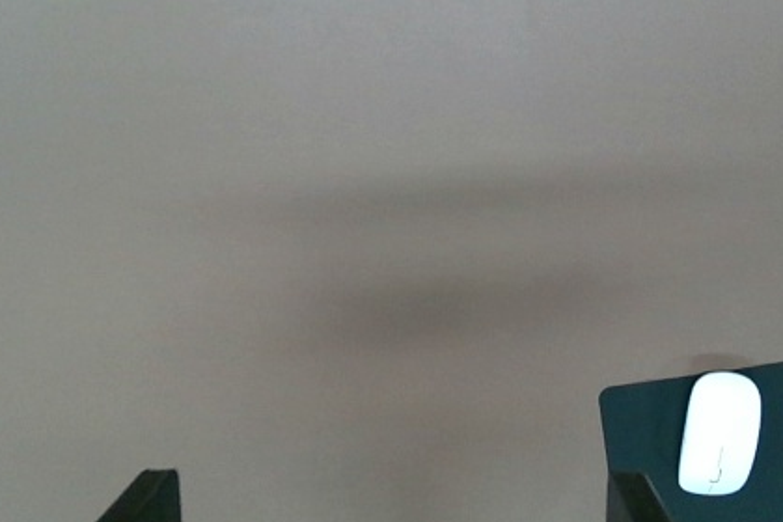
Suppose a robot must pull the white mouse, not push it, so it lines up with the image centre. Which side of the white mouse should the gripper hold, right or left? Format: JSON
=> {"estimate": "left"}
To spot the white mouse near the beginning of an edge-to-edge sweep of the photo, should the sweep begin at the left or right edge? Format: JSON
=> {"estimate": "right"}
